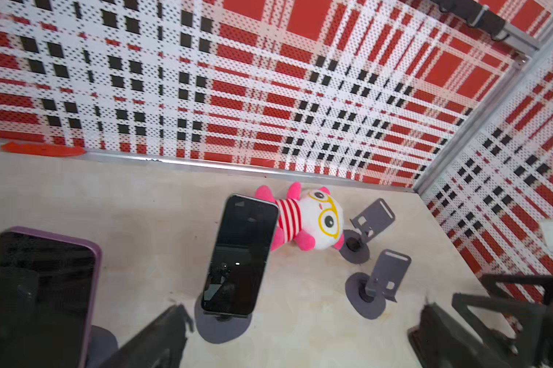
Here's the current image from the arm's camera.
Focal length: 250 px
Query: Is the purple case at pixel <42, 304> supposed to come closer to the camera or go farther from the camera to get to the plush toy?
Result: Farther
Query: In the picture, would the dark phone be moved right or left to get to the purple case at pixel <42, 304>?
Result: Left
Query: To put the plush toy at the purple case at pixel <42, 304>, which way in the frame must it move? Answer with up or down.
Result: Down
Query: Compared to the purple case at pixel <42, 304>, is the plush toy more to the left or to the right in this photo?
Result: Right
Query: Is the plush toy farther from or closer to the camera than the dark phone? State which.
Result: Farther
